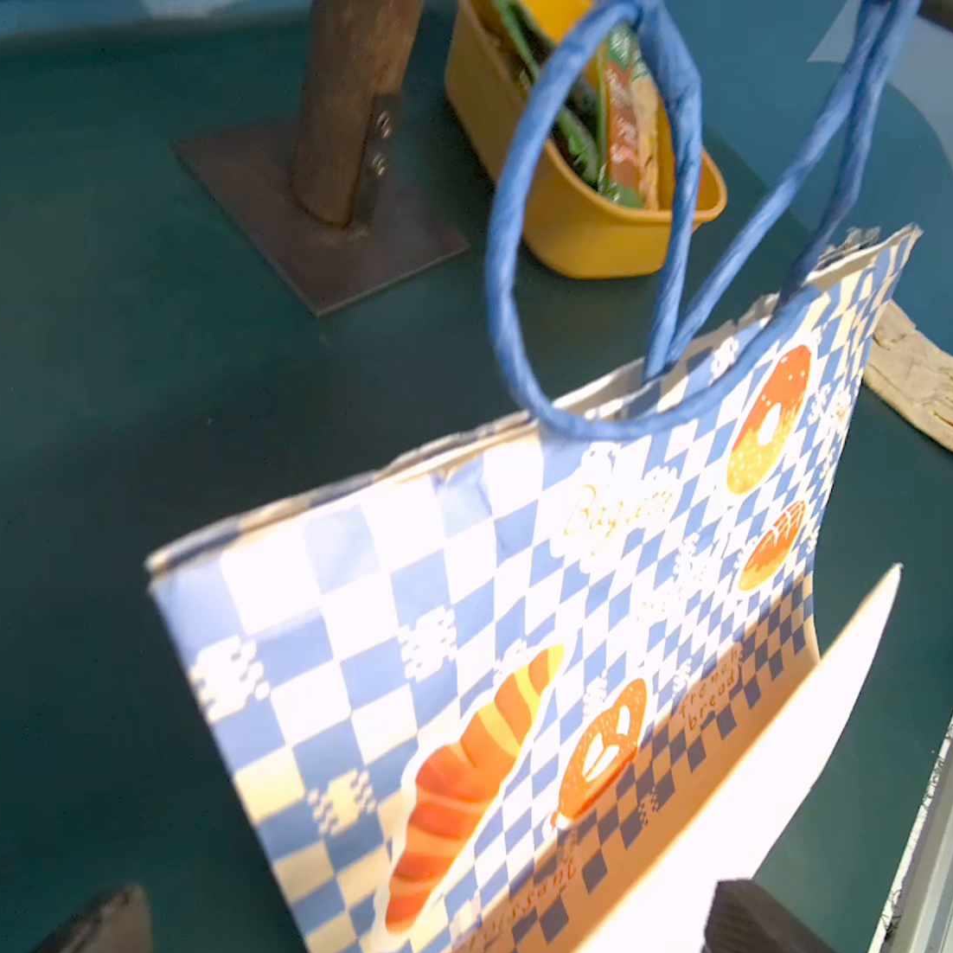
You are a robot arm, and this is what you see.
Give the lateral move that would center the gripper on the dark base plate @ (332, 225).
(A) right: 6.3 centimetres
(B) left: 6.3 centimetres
B
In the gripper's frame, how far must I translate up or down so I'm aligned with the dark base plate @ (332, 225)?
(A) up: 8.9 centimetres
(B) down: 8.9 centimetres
A
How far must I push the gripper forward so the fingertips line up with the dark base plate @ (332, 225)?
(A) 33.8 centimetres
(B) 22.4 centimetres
A
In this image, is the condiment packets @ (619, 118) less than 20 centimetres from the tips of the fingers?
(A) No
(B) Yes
A
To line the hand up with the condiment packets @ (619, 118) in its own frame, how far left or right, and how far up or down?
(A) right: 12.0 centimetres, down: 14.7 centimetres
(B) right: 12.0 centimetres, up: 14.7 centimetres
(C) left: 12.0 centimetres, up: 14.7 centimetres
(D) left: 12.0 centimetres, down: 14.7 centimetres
B
